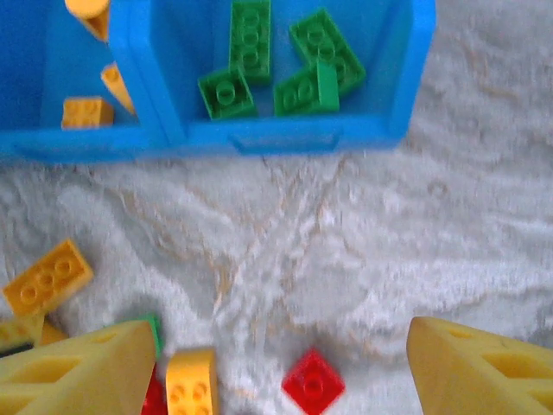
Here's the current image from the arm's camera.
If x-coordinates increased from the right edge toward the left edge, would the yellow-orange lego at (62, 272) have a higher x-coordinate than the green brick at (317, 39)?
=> yes
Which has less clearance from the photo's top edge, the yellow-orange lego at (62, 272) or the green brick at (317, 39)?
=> the green brick
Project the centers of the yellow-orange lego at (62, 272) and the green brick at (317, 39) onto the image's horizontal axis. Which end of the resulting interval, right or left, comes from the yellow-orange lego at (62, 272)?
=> left
